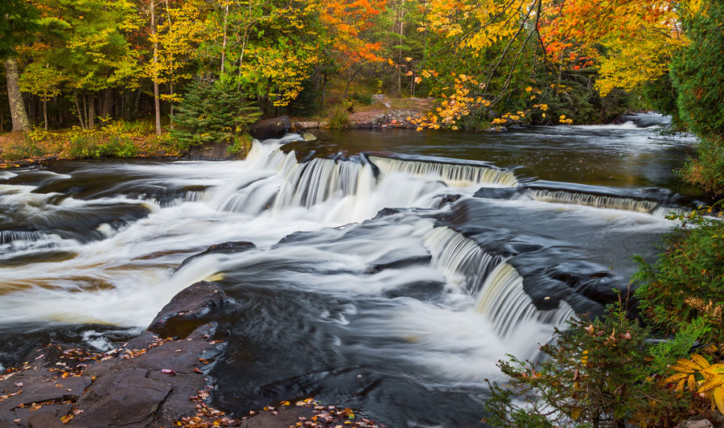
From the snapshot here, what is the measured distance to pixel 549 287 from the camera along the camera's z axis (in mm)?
5555

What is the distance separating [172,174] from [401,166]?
716 cm

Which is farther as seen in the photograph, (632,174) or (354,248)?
(632,174)

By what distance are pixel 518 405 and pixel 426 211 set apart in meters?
5.96

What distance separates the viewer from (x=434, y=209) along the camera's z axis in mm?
10062

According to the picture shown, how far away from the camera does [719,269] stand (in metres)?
4.07

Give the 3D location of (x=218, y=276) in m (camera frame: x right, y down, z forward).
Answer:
(-2.29, 0.99, 7.41)

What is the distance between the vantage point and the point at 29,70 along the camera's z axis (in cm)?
1714

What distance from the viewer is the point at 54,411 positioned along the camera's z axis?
3.63 metres

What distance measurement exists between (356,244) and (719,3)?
658 cm

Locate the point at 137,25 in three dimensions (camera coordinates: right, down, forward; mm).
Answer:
(-9265, -7773, 19188)

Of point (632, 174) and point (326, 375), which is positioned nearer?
point (326, 375)

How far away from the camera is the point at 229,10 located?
20.2 meters

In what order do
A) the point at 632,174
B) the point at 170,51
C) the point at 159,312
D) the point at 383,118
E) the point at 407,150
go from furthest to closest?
the point at 383,118
the point at 170,51
the point at 407,150
the point at 632,174
the point at 159,312

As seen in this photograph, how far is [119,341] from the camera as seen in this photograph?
579cm

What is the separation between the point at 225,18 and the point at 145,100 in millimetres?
10054

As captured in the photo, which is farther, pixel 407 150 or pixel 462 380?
pixel 407 150

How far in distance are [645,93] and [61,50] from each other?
19.7 metres

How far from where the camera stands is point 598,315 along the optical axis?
4805 mm

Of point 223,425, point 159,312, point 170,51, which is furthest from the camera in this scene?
point 170,51

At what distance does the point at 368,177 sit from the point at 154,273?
629 cm

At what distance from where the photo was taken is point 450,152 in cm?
1458

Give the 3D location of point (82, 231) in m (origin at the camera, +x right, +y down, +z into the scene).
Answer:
(-5.89, 0.36, 9.81)
